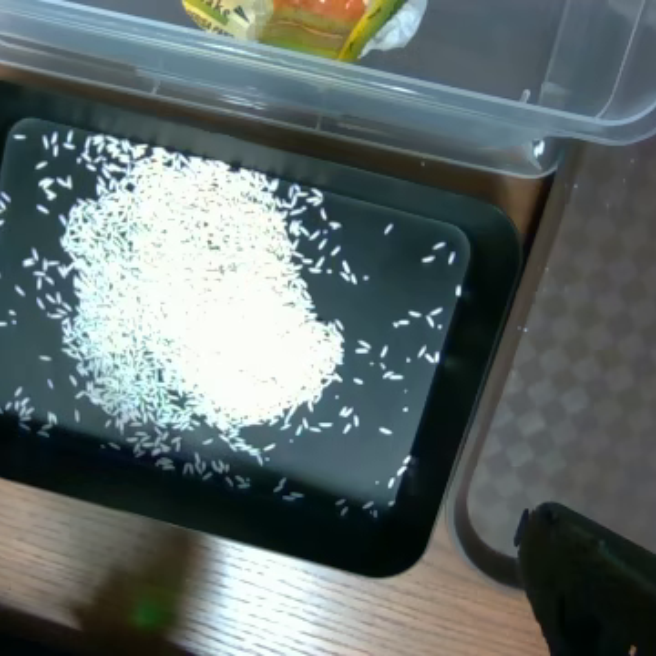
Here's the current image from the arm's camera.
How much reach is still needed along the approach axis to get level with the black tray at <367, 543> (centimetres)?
16.0 cm
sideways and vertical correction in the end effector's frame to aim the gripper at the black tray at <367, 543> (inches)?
right: 2.5 in, down: 6.6 in
